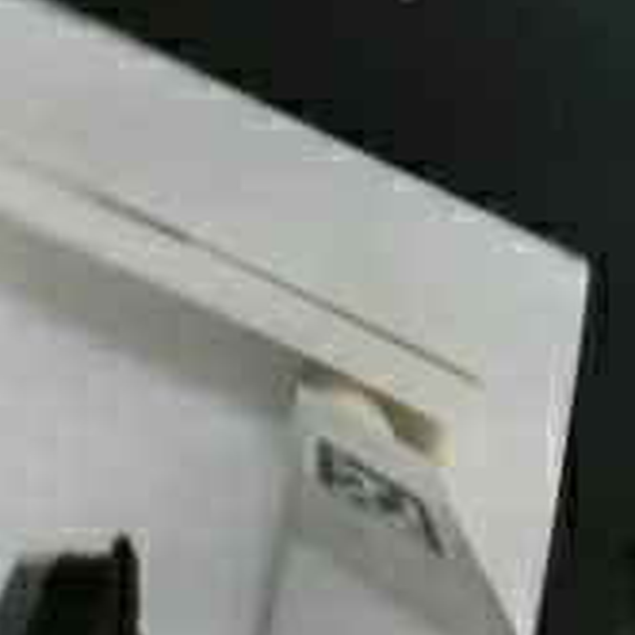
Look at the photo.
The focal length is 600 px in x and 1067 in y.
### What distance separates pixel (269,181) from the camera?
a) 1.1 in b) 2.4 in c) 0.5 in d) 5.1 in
d

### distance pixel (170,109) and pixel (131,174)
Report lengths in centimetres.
1.1 cm

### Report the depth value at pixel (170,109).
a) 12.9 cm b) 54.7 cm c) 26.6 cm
a

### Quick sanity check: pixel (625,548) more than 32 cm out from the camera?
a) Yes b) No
b

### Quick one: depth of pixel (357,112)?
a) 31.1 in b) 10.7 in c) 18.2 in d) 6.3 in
d

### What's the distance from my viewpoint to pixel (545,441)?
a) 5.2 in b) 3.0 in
a

